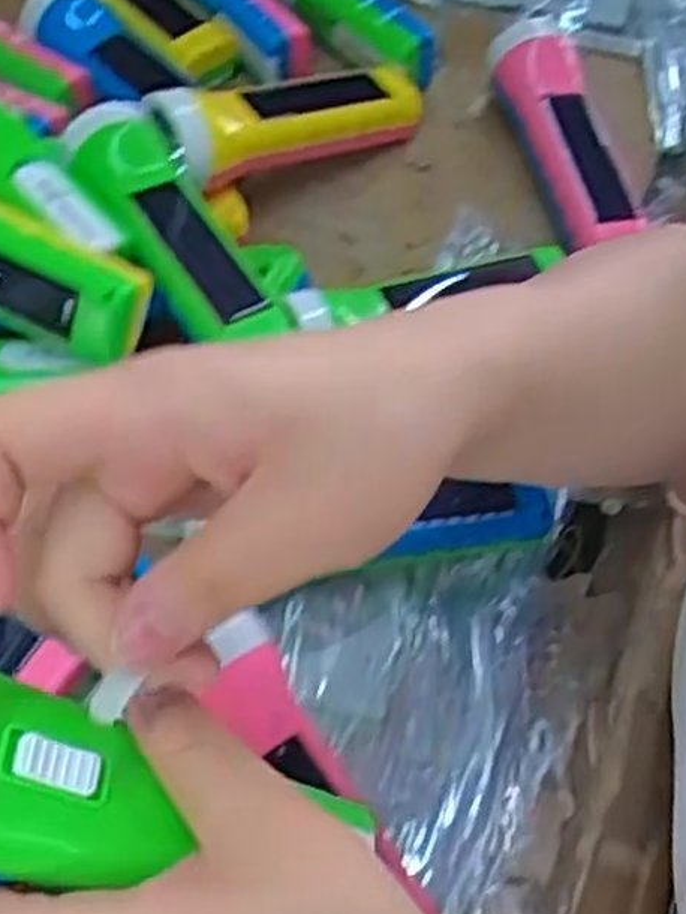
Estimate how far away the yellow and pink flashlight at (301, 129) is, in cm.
58.3
